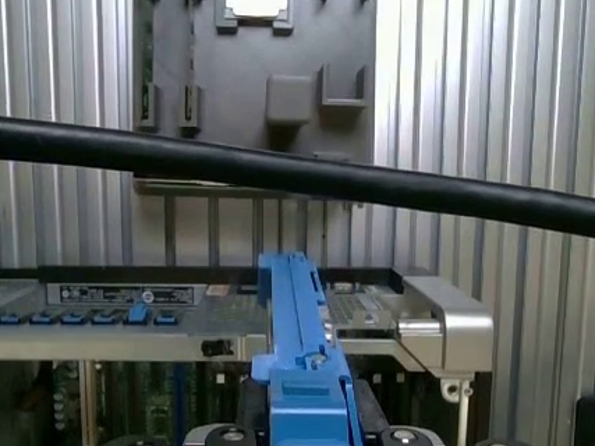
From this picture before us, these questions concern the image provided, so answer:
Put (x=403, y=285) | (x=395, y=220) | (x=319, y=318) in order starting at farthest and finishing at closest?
(x=395, y=220), (x=403, y=285), (x=319, y=318)

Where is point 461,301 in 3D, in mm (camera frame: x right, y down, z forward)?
(107, 52, 364)

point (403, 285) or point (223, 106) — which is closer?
point (403, 285)

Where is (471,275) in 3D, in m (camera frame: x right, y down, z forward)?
(0.158, 0.048, 0.509)

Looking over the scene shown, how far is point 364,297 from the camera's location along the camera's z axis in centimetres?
44.1

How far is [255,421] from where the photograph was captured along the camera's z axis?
0.119m

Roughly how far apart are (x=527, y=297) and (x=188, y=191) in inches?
12.74

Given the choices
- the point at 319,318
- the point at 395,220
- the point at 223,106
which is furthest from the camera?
the point at 395,220

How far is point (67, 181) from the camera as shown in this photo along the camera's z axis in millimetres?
481

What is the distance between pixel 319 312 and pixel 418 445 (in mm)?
76

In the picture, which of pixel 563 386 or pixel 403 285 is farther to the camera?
pixel 563 386

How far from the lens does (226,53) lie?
1.541 feet

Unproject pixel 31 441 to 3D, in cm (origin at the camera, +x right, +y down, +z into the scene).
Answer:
(-22.8, 18.7, 44.8)

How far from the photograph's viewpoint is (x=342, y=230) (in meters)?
0.501

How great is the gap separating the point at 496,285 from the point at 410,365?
196 millimetres

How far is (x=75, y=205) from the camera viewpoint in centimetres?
48.3

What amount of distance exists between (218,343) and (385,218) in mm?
226

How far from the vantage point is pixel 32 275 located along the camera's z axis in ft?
1.571

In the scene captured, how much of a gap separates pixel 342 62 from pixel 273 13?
7.0 centimetres

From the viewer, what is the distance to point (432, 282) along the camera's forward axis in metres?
0.428

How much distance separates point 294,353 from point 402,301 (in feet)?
0.962

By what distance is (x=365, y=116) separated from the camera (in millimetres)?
489
